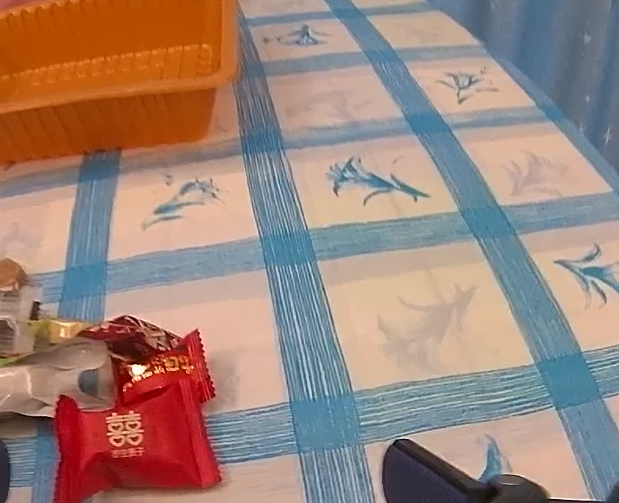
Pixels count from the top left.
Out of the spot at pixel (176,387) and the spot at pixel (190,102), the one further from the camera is the spot at pixel (190,102).
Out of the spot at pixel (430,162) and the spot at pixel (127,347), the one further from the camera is the spot at pixel (430,162).
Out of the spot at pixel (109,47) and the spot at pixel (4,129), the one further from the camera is the spot at pixel (109,47).
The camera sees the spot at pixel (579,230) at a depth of 13 in.
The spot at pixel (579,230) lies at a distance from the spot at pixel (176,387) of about 10 in.
